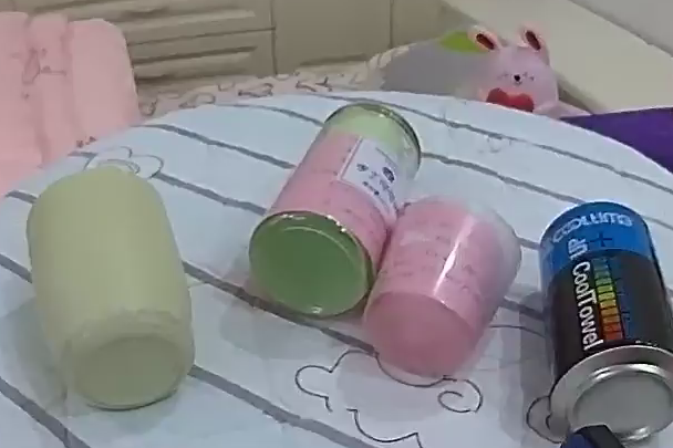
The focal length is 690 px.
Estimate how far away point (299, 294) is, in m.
0.356
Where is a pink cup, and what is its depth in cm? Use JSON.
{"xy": [441, 283], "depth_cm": 29.9}
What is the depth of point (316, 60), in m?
2.214
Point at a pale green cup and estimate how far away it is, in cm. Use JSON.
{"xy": [111, 292], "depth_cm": 29.4}
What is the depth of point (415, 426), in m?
0.295
